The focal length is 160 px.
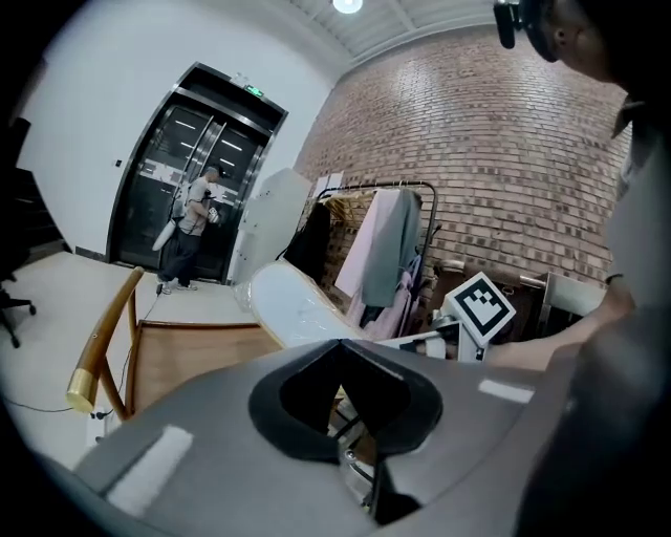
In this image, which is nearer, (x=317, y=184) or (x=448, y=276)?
(x=448, y=276)

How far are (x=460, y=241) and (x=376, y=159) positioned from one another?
1046 mm

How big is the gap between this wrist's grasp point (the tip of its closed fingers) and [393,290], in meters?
0.49

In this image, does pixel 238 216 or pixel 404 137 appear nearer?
pixel 404 137

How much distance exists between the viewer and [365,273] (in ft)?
1.98

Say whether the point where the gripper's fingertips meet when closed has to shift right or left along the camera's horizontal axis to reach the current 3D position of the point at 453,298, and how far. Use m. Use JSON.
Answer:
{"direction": "right", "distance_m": 0.118}

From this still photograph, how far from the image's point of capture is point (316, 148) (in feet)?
6.99

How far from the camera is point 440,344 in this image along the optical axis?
0.14 metres

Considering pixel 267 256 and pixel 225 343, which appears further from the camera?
pixel 267 256

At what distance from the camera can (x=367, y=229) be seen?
26.36 inches

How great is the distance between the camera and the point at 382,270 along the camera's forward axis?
57.4 centimetres

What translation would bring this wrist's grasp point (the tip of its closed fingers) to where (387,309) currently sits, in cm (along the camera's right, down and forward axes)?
(21.7, 14.1, 55.4)

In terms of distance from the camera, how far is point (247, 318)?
1645 mm

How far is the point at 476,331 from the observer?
11.6 centimetres

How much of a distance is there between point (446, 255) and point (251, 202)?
6.609 feet

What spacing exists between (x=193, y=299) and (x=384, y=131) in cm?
282.2

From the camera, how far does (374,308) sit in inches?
28.93

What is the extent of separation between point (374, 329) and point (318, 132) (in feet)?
10.03

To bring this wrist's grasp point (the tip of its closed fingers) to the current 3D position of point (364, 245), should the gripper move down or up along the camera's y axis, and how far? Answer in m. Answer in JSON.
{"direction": "up", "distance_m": 0.137}

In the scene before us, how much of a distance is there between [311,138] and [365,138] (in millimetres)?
1453

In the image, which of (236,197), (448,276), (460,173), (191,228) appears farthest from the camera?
(236,197)

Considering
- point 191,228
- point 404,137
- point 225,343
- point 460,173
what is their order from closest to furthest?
point 225,343, point 460,173, point 404,137, point 191,228

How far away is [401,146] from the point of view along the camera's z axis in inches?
44.42

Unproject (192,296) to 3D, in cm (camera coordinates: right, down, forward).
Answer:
(-177.8, 37.9, 154.1)

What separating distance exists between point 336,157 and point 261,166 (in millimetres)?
1340

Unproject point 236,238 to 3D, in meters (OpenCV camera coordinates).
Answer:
(-1.567, -0.428, 2.229)

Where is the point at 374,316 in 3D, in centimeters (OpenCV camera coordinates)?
(18.3, 23.9, 71.7)
